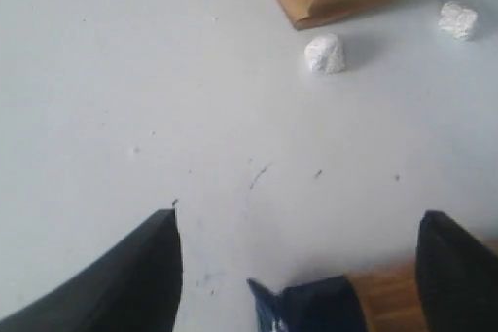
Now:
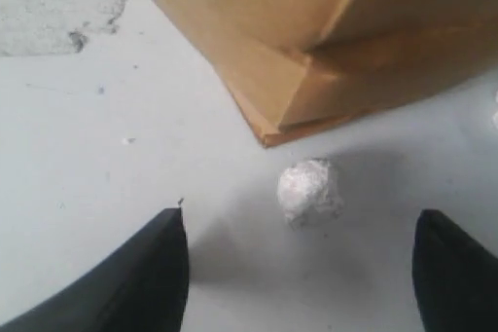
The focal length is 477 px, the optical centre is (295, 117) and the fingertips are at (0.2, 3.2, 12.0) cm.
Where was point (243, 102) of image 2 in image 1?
out of view
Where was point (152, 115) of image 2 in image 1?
[226, 5]
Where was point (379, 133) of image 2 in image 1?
[367, 28]
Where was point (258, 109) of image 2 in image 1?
out of view
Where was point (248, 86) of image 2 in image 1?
out of view
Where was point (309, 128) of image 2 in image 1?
[324, 19]
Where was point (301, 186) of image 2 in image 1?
[320, 45]
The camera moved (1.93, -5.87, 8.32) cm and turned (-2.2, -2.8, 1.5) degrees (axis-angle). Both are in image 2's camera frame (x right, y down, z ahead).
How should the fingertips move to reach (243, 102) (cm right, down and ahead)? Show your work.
Match in image 1: out of view, so can't triangulate
Estimated depth ~ 13.4 cm
Right of the camera = (x - centre x) * depth / focal length = (243 - 295) * 13.4 / 477 = -1.5 cm
Down from the camera = (y - centre y) * depth / focal length = (102 - 117) * 13.4 / 477 = -0.4 cm
From the fingertips = (right, down, depth) - fingertips = (-1.5, -0.4, 13.4) - (0.2, 3.2, 12.0) = (-1.7, -3.6, 1.4) cm
Between the fingers? no
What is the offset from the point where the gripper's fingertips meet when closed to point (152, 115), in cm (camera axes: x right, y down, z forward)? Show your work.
Match in image 1: (226, 5)
Lens distortion: small
Corrected for the turn = (226, 5) rotated by (2.2, 2.8, -1.5) degrees = (246, -12)
Disparity in y = -12 - 115 = -127 px
Pixels from centre = -12 - 117 = -129 px
Depth = (focal length * move down - pixels from centre * move ahead) / disparity = (477 * (-5.87) - (-129) * 8.32) / (-127) = (-2799.99 - (-1073.28)) / (-127) = -1726.71 / (-127) = 13.6 cm
Right of the camera = (x - centre x) * depth / focal length = (152 - 295) * 13.6 / 477 = -4.1 cm
Down from the camera = (y - centre y) * depth / focal length = (115 - 117) * 13.6 / 477 = -0.1 cm
From the fingertips = (right, down, depth) - fingertips = (-4.1, -0.1, 13.6) - (0.2, 3.2, 12.0) = (-4.3, -3.3, 1.6) cm
Between the fingers? no
